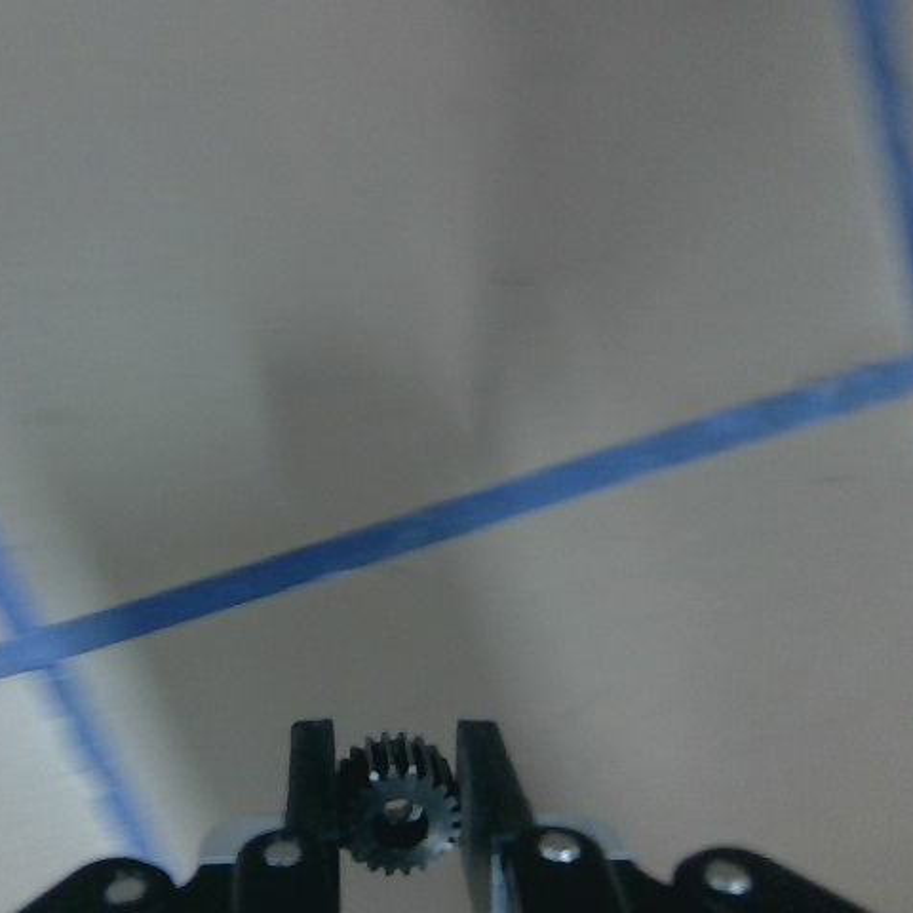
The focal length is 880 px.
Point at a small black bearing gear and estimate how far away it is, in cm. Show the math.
Pixel: (400, 803)
Edge pixels: (392, 738), (407, 872)
Apparent span = sqrt((407 - 392)**2 + (872 - 738)**2) = 135 px
Actual span ~ 2.3 cm
Depth = focal length * actual span / apparent span = 880 * 2.3 / 135 = 15.0 cm
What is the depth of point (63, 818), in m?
0.248
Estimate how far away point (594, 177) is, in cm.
20.3
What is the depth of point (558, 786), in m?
0.249
